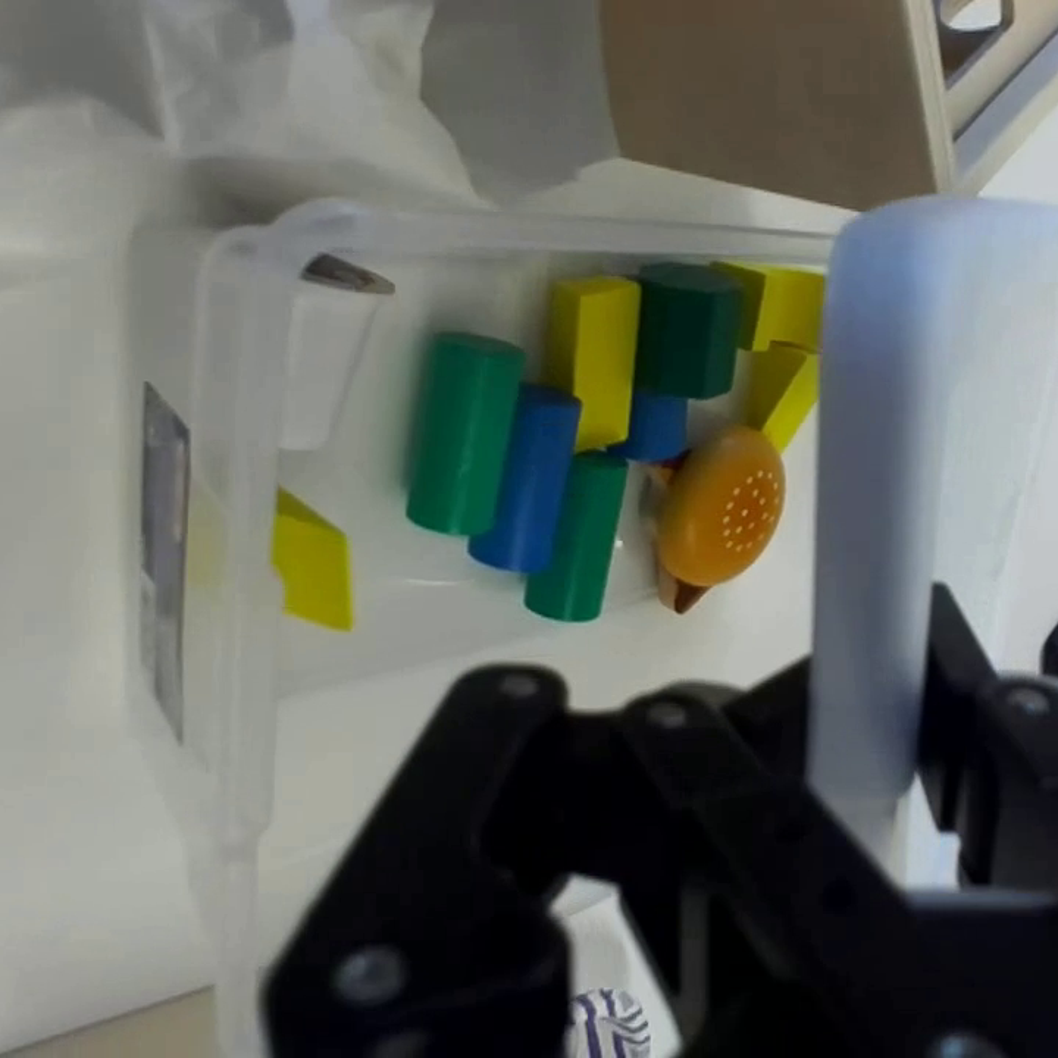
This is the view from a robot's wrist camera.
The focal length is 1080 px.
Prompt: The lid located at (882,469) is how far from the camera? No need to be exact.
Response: Around 13 centimeters.

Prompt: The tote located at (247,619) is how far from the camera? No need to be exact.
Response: Around 27 centimeters.

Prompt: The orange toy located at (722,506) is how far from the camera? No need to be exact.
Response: Around 47 centimeters.

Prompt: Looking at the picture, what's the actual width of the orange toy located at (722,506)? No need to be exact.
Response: Roughly 7 centimeters.

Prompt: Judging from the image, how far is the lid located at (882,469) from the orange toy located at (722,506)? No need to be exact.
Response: They're about 33 centimeters apart.

